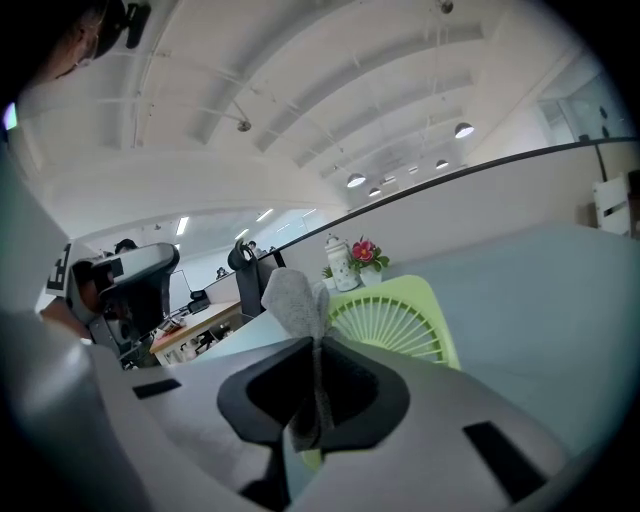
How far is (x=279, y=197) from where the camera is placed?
341.6 centimetres

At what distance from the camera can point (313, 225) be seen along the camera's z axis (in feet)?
18.07

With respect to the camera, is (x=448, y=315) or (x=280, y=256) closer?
(x=448, y=315)

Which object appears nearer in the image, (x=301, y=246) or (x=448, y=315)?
(x=448, y=315)

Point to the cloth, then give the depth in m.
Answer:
[297, 303], 0.112 m

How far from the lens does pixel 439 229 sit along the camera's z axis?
437 millimetres

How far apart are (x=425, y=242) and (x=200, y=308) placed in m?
2.55

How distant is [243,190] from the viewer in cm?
263.5

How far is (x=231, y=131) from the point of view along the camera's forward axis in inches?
81.33

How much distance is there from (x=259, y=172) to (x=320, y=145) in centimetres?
199.7

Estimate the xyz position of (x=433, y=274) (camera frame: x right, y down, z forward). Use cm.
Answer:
(30.2, 4.0, 34.4)

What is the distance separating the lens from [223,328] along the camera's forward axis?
3.054 feet

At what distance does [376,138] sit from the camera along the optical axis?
3753 millimetres

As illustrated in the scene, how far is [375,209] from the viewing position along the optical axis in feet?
1.75

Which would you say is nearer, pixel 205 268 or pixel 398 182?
pixel 205 268

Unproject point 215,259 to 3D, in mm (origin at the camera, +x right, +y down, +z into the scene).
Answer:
(-3659, 2, 4672)

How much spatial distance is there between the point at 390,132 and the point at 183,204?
17.939ft

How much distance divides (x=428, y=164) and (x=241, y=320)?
6881 mm
